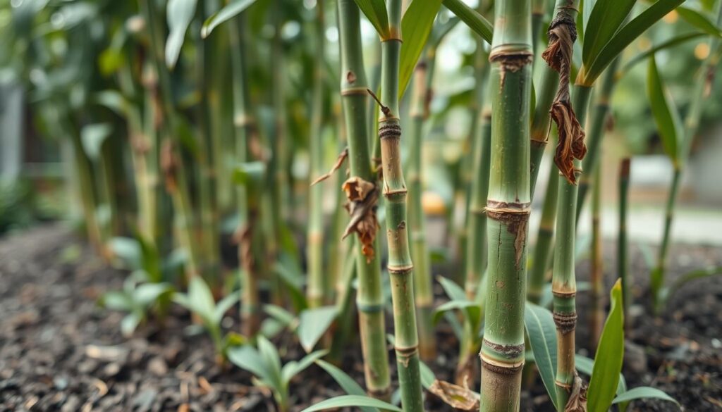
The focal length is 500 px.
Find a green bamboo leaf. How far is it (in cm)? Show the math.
Pixel: (664, 112)
Edge pixels: (649, 58), (678, 160)
Size in pixels = sqrt((678 - 649)**2 + (160 - 58)**2) = 106 px
True size ~ 14.8 cm
Depth = focal length * true size / size in pixels = 500 * 14.8 / 106 = 69.8 cm
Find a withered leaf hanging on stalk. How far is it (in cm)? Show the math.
Pixel: (562, 98)
Edge pixels: (559, 11), (572, 183)
Size in pixels = sqrt((572 - 559)**2 + (183 - 11)**2) = 172 px
True size ~ 14.5 cm
Depth = focal length * true size / size in pixels = 500 * 14.5 / 172 = 42.2 cm
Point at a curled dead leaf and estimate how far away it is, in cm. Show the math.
Pixel: (362, 212)
Edge pixels: (357, 176), (368, 261)
Size in pixels = sqrt((368 - 357)**2 + (261 - 176)**2) = 86 px
True size ~ 8.2 cm
Depth = focal length * true size / size in pixels = 500 * 8.2 / 86 = 47.7 cm
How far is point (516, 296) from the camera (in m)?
0.44
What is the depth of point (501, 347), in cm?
44.4
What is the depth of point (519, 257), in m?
0.43
